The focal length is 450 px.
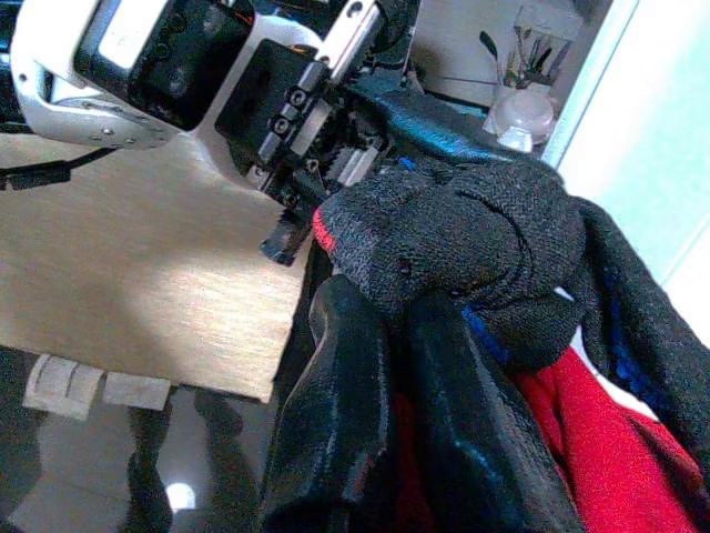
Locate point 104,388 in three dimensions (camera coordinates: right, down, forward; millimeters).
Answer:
(-289, 153, 531)

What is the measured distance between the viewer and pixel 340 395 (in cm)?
6.1

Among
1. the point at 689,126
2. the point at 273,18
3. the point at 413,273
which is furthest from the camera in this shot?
the point at 689,126

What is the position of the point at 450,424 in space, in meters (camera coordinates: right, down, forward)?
(0.013, 0.022, 0.059)

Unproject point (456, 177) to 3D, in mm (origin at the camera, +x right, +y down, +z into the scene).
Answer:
(25, -19, 103)

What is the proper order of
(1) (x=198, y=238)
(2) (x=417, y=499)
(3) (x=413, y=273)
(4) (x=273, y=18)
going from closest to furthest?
(2) (x=417, y=499), (3) (x=413, y=273), (4) (x=273, y=18), (1) (x=198, y=238)

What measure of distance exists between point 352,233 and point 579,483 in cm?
6.5

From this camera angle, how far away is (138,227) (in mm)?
452

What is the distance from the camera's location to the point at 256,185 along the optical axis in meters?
0.159

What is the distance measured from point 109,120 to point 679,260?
0.938 ft

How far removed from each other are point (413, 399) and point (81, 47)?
4.14 inches

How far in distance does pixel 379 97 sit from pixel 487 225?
6.8 centimetres

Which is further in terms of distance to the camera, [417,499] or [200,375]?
[200,375]

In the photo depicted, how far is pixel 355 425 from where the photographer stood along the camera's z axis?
58 millimetres

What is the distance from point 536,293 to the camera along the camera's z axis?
0.307 ft

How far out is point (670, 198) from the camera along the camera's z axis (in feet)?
0.833

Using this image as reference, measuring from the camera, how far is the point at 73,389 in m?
0.528

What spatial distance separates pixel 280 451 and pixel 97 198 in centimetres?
45.8

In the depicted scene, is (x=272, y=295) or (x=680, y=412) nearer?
(x=680, y=412)

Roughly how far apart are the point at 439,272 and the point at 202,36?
94 millimetres

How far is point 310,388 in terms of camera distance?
0.211 ft

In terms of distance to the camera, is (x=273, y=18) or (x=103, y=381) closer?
(x=273, y=18)

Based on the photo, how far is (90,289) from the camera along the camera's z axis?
48.6 cm
